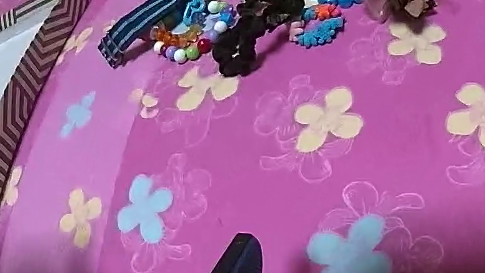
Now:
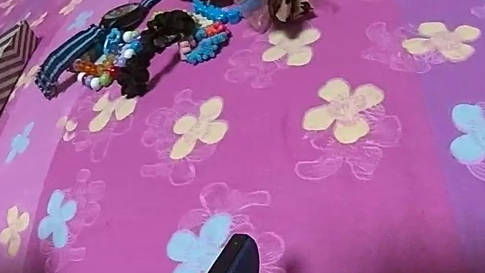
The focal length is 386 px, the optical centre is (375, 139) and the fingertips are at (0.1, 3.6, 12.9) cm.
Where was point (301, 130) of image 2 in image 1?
[446, 133]
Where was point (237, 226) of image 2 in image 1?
[391, 229]
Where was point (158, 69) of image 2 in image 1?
[263, 48]
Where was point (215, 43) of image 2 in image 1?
[332, 28]
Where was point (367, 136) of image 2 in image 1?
out of view
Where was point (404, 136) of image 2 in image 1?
out of view
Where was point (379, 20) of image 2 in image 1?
out of view
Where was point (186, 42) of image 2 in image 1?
[298, 23]
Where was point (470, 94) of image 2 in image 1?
out of view
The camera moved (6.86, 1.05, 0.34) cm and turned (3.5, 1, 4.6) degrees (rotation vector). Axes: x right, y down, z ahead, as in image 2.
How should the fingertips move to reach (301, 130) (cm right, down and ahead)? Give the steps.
In image 1: (446, 133)
Lens distortion: small
Corrected for the turn = (446, 133) rotated by (-3.5, -1, -4.6) degrees = (439, 151)
Parallax in x = 439 - 301 = 138 px
Pixels from centre = 439 - 375 = 64 px
Depth = (focal length · move right - pixels from centre · move ahead) / parallax = (386 · 6.86 - 64 · 0.34) / 138 = (2647.96 - 21.76) / 138 = 2626.2 / 138 = 19.0 cm
Right of the camera = (x - centre x) · depth / focal length = (301 - 375) · 19.0 / 386 = -3.6 cm
Down from the camera = (y - centre y) · depth / focal length = (130 - 139) · 19.0 / 386 = -0.4 cm
Offset = (right, down, depth) - fingertips = (-3.6, -0.4, 19.0) - (0.1, 3.6, 12.9) = (-3.7, -4.0, 6.1) cm
Between the fingers? no
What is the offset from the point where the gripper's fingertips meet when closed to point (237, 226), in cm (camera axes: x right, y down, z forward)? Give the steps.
In image 1: (391, 229)
Lens distortion: large, but it mostly cancels out here
Corrected for the turn = (391, 229) rotated by (-3.5, -1, -4.6) degrees = (393, 253)
Parallax in x = 393 - 237 = 156 px
Pixels from centre = 393 - 375 = 18 px
Depth = (focal length · move right - pixels from centre · move ahead) / parallax = (386 · 6.86 - 18 · 0.34) / 156 = (2647.96 - 6.12) / 156 = 2641.84 / 156 = 16.9 cm
Right of the camera ≈ -6.4 cm
Down from the camera ≈ 4.0 cm
Offset = (right, down, depth) - fingertips = (-6.4, 4.0, 16.9) - (0.1, 3.6, 12.9) = (-6.5, 0.4, 4.0) cm
Between the fingers? no
